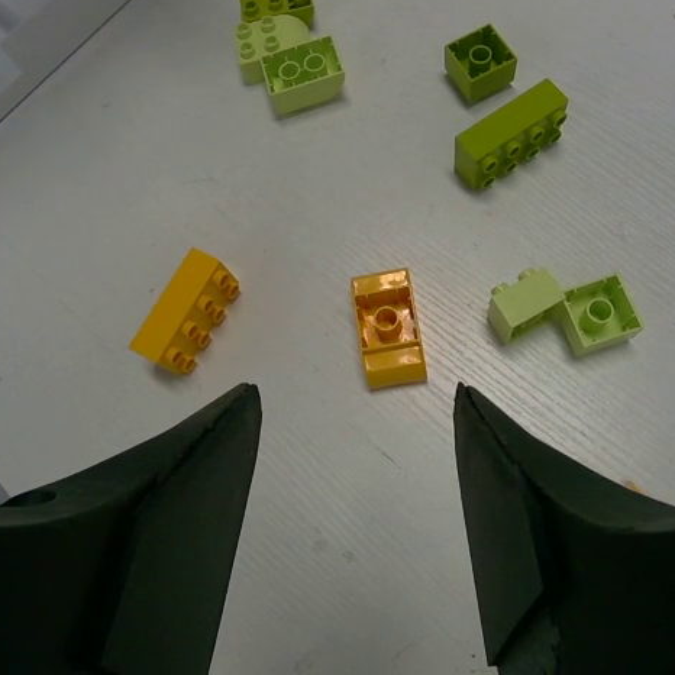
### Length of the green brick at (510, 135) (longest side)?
around 7.0 centimetres

